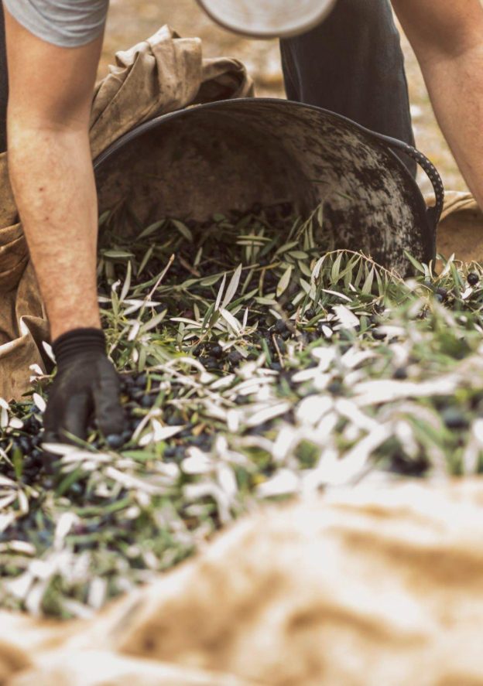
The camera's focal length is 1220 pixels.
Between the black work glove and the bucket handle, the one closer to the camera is the black work glove.
